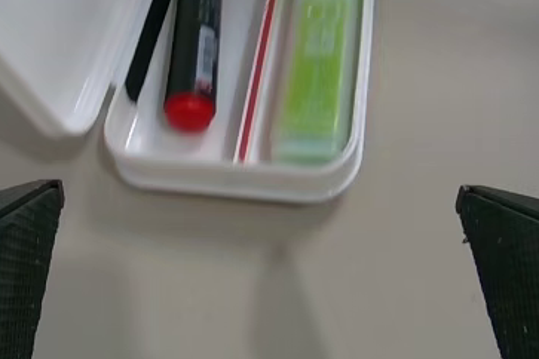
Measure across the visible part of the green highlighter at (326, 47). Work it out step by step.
True span ≈ 2.6 cm
Opposite edges: (288, 41), (355, 52)
Span in pixels = √((355 - 288)² + (52 - 41)²) = 68 px
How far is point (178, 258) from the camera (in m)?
0.189
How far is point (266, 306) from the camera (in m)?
0.174
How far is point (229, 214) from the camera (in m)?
0.197
